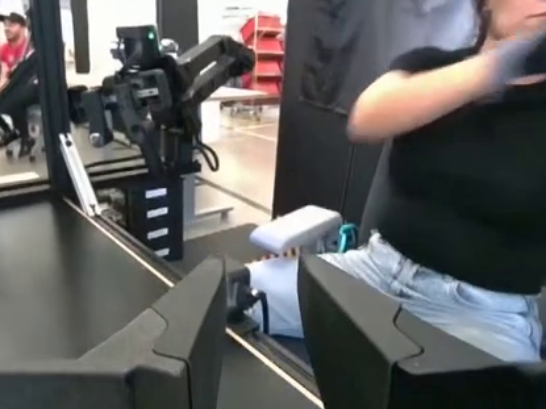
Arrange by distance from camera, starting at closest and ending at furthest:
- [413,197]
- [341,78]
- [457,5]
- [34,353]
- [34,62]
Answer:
1. [34,353]
2. [34,62]
3. [413,197]
4. [457,5]
5. [341,78]

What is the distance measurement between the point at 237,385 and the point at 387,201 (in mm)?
570

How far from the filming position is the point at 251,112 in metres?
4.416

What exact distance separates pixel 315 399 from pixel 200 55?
0.687 metres

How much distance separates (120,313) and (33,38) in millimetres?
473

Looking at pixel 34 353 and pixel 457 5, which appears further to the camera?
pixel 457 5

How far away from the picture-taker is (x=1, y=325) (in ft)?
1.174

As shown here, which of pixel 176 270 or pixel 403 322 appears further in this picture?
pixel 176 270

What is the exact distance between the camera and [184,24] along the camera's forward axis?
3.373m

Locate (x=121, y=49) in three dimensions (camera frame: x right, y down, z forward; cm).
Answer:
(-25.0, -25.6, 67.4)

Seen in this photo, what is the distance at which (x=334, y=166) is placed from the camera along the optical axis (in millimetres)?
2516

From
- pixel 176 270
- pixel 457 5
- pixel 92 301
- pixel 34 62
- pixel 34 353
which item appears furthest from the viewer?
pixel 457 5

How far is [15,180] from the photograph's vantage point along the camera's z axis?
691 mm

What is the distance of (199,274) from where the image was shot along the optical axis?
90 millimetres

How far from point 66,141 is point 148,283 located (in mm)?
357

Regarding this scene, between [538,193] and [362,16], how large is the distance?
183.3 cm

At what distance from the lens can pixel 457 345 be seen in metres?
0.065

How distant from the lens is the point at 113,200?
80.9 centimetres

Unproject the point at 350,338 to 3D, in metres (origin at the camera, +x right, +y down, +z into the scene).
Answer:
(0.013, 0.023, 0.075)

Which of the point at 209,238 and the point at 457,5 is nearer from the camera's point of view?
the point at 457,5

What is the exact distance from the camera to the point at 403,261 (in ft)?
2.603

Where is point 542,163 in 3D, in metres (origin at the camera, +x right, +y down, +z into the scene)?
(0.386, -0.059, 0.657)

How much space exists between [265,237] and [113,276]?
1.748ft
